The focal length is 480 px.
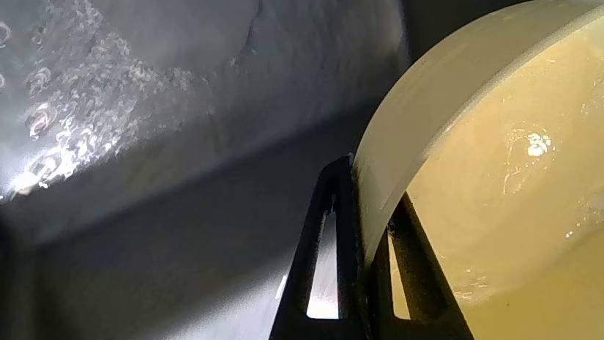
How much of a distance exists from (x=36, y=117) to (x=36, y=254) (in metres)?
0.117

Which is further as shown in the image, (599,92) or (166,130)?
(166,130)

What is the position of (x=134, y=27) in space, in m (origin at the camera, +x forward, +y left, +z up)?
(0.425, 0.148, 0.125)

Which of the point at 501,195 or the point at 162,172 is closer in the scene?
the point at 501,195

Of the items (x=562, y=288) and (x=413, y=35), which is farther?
(x=413, y=35)

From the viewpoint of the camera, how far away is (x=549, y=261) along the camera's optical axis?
16.0 cm

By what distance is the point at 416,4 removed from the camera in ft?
1.683

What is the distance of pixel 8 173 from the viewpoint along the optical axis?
0.393 metres

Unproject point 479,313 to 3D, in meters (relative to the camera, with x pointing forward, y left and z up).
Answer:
(0.158, -0.061, -0.049)

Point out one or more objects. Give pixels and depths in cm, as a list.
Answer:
- bowl (568, 220): 15.8 cm

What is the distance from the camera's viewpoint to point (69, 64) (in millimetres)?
403

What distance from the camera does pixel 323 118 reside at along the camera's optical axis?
1.709 ft

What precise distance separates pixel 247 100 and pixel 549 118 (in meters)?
0.379

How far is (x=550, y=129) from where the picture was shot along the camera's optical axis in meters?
0.150

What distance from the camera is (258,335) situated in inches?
12.60

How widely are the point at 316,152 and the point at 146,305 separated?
0.702 feet

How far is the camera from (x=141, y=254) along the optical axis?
36.7cm

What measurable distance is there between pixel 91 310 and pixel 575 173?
291 mm
